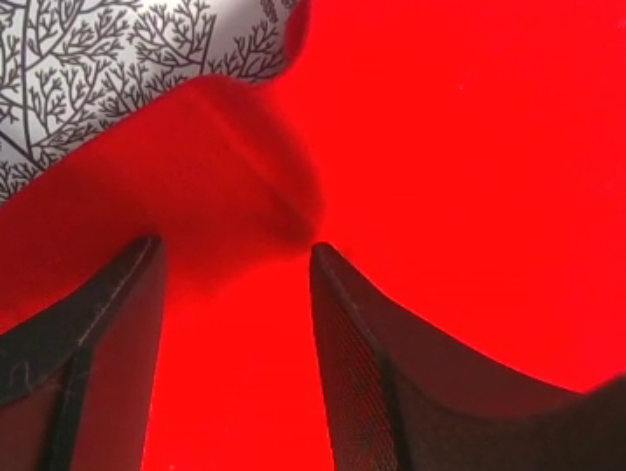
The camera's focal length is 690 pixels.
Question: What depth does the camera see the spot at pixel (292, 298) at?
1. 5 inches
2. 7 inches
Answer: 2. 7 inches

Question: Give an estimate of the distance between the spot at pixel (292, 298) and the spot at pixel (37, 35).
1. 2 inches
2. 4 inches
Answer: 2. 4 inches

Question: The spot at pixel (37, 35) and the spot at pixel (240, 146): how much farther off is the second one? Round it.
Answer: 1 inch.

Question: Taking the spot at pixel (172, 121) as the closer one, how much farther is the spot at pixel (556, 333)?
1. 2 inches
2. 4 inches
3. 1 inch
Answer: 2. 4 inches

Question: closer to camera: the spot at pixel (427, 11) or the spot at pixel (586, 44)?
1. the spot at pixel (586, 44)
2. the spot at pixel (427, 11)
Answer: 2. the spot at pixel (427, 11)

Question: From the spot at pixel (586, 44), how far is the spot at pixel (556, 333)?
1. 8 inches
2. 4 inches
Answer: 2. 4 inches

